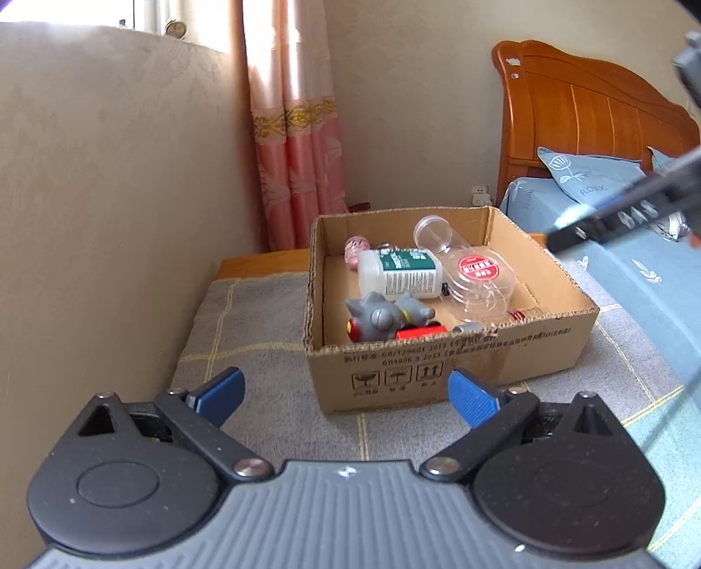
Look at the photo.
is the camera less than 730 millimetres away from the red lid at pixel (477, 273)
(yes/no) Yes
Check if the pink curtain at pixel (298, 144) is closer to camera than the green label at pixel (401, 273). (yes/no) No
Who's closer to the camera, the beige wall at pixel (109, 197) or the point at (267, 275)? The beige wall at pixel (109, 197)
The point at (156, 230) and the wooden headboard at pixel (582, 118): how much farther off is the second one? 685 millimetres
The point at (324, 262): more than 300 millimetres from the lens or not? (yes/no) Yes
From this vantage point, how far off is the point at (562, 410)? 79 millimetres
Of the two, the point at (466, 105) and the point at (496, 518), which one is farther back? The point at (466, 105)
